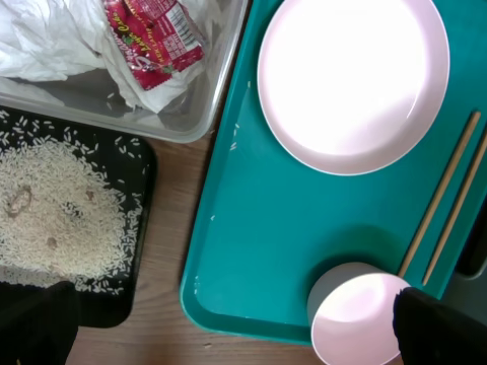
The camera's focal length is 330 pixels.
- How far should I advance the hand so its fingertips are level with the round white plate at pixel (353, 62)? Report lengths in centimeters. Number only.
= 26.7
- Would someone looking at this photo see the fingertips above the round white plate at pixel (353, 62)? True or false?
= False.
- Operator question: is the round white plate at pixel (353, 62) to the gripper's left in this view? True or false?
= False.
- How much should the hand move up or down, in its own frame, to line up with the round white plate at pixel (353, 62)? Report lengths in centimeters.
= up 3.8
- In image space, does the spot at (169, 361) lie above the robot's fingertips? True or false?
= False.
